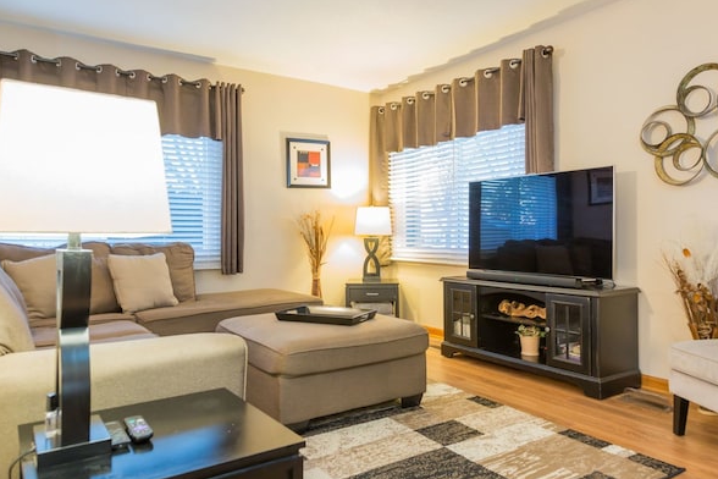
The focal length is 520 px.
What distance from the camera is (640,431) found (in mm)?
2517

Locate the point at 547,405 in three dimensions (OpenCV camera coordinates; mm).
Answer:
(1082, 948, 2947)

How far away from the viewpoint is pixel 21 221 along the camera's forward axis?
3.20 feet

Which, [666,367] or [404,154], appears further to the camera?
[404,154]

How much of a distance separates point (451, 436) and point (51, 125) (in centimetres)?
213

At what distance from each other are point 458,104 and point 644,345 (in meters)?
2.37

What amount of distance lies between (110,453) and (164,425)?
0.18 meters

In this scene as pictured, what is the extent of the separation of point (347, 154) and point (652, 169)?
115 inches

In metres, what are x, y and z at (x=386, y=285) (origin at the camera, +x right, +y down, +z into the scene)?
(0.26, 0.43, 4.84)

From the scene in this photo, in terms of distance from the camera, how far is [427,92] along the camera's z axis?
15.6 feet

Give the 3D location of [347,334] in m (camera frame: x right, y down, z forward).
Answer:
(-0.06, 0.48, 2.65)

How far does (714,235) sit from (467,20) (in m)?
2.17

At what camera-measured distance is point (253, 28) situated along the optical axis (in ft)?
12.8

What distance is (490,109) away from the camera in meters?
4.10

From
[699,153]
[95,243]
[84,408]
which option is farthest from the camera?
[95,243]

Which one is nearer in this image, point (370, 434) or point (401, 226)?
point (370, 434)

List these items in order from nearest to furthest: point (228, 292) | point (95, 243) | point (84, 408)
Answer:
point (84, 408), point (95, 243), point (228, 292)

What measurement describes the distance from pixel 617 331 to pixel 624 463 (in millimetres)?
1152

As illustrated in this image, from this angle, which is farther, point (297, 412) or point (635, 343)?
point (635, 343)

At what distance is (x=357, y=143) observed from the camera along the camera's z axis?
5378 millimetres

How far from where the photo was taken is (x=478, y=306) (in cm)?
386

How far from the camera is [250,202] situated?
4725 millimetres

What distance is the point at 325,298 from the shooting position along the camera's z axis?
5.21 meters
